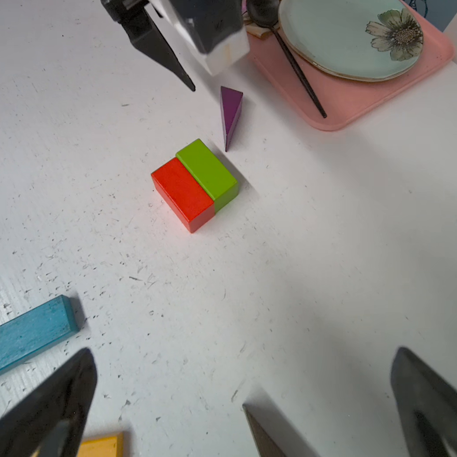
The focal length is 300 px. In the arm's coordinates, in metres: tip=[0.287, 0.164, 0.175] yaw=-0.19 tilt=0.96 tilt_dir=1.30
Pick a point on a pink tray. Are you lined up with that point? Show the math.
Pink tray: at (348, 98)
Where the gripper would land, going straight down: (221, 365)
Gap right in the image ≈ 0.146 m
Gap up in the image ≈ 0.275 m
Image right, in the arm's axes = (cos(yaw), sin(yaw)) = (cos(-0.19), sin(-0.19)) = (0.982, -0.189)
Image up, in the arm's axes = (-sin(yaw), cos(yaw)) = (0.189, 0.982)
Move = gap right * image right + gap up * image up = 0.146 * (0.982, -0.189) + 0.275 * (0.189, 0.982) = (0.195, 0.242) m
Goal = tip + move = (0.287, 0.164) + (0.195, 0.242) = (0.482, 0.406) m
Distance to move = sqrt(0.195^2 + 0.242^2) = 0.311 m
Lined up (within 0.02 m)? 0.311 >= 0.02, so no
